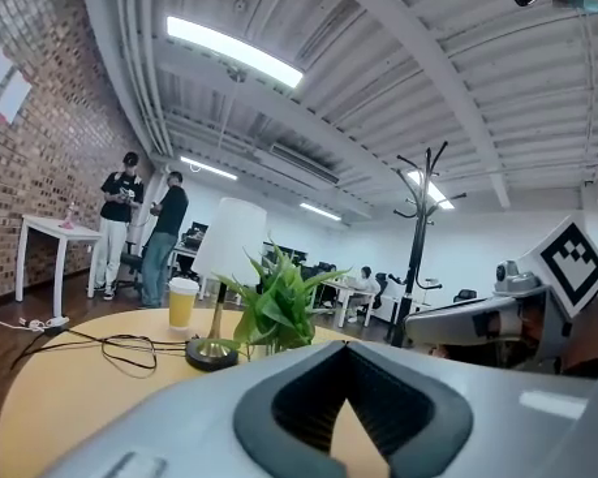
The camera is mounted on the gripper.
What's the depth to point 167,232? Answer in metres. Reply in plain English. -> About 2.33 m from the camera.
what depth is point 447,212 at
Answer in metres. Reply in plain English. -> Looks like 3.35 m.
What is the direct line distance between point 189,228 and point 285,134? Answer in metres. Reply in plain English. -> Best guess: 3.26 m.
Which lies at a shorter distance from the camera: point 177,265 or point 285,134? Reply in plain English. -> It looks like point 285,134 is nearer.
